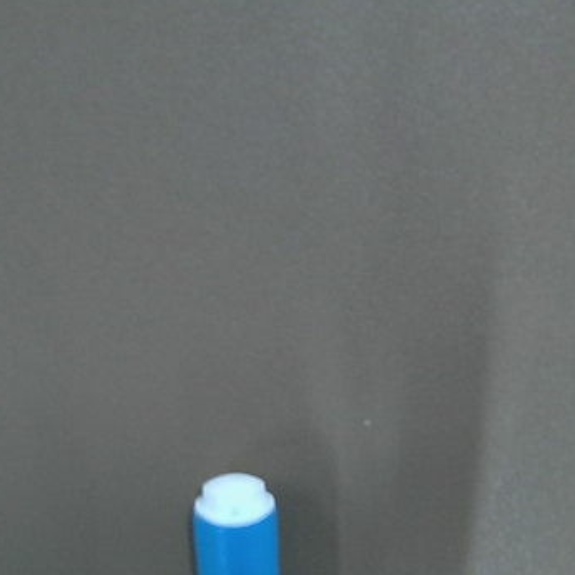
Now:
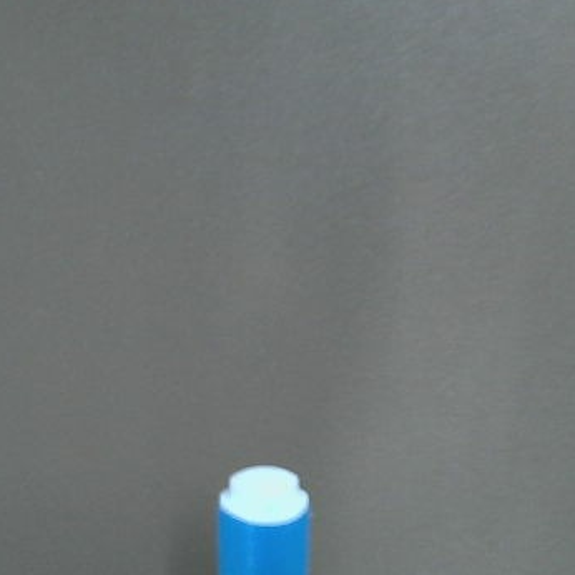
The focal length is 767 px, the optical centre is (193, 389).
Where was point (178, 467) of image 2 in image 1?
[185, 357]
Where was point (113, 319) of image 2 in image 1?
[91, 154]
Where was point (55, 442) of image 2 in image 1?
[19, 329]
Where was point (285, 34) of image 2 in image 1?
out of view
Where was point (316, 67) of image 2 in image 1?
out of view
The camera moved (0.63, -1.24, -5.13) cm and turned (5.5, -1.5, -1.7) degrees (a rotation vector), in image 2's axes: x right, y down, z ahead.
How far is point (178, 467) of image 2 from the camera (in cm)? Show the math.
In image 1: (185, 357)
Lens distortion: small
Corrected for the turn = (185, 357) rotated by (-5.5, 1.5, 1.7) degrees = (205, 431)
Disparity in y = 431 - 467 = -36 px
Pixels from centre = 431 - 389 = 42 px
Depth = (focal length * move down - pixels from centre * move ahead) / disparity = (767 * (-1.24) - 42 * (-5.13)) / (-36) = (-951.08 - (-215.46)) / (-36) = -735.62 / (-36) = 20.4 cm
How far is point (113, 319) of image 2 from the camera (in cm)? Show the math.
In image 1: (91, 154)
Lens distortion: small
Corrected for the turn = (91, 154) rotated by (-5.5, 1.5, 1.7) degrees = (119, 231)
Disparity in y = 231 - 319 = -88 px
Pixels from centre = 231 - 389 = -158 px
Depth = (focal length * move down - pixels from centre * move ahead) / disparity = (767 * (-1.24) - (-158) * (-5.13)) / (-88) = (-951.08 - 810.54) / (-88) = -1761.62 / (-88) = 20.0 cm
